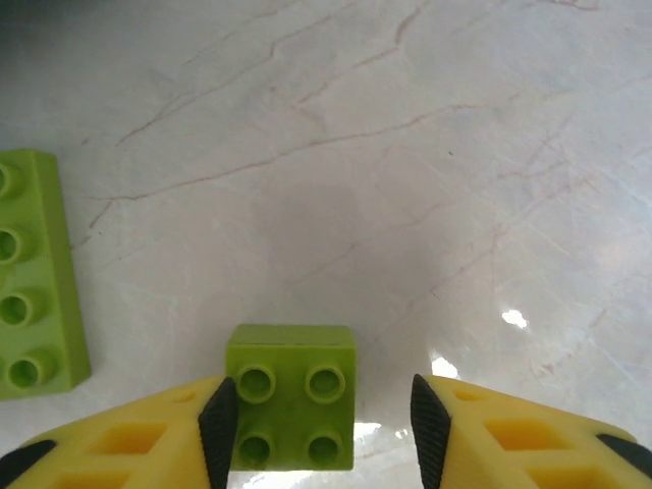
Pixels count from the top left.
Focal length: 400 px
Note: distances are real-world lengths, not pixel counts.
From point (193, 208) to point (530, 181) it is 4 inches.
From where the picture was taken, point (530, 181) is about 4 inches away.
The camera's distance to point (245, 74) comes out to 4 inches.
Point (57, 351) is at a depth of 4 inches.
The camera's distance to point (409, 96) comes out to 4 inches.
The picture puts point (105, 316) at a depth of 4 inches.
